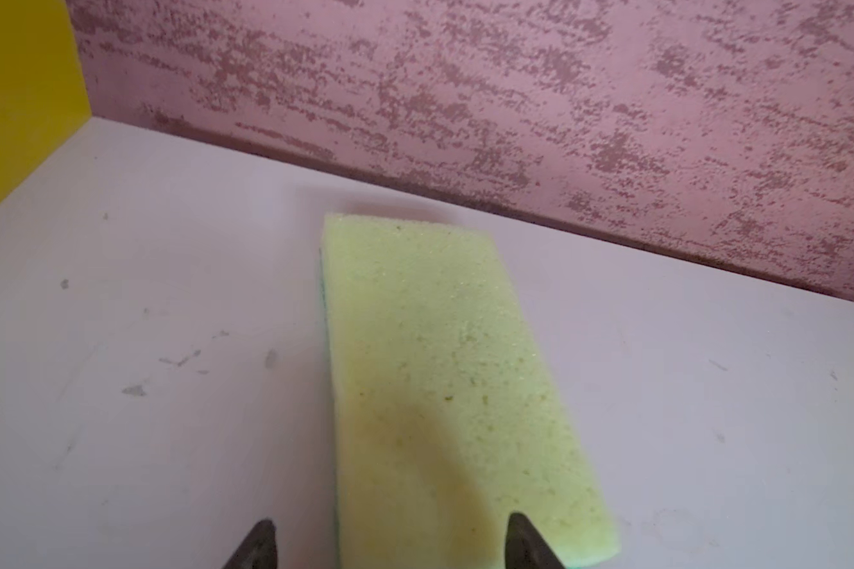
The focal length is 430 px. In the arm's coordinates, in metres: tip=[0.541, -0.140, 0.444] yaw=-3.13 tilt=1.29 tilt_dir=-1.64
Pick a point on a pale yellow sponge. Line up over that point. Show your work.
Pale yellow sponge: pixel (452, 402)
Where the gripper would land: (382, 551)
Error right in the picture: about 0.019 m
Error up in the picture: about 0.038 m
Picture right, in the arm's axes = (cos(yaw), sin(yaw)) = (cos(-3.13), sin(-3.13)) = (-1.000, -0.012)
Picture up, in the arm's axes = (-sin(yaw), cos(yaw)) = (0.012, -1.000)
Move = error right * picture right + error up * picture up = 0.019 * (-1.000, -0.012) + 0.038 * (0.012, -1.000) = (-0.019, -0.038) m
Goal = tip + move = (0.541, -0.140) + (-0.019, -0.038) = (0.522, -0.178) m
Length of the move = sqrt((-0.019)^2 + (-0.038)^2) = 0.042 m
Lined up already (within 0.02 m)? 0.042 >= 0.02, so no
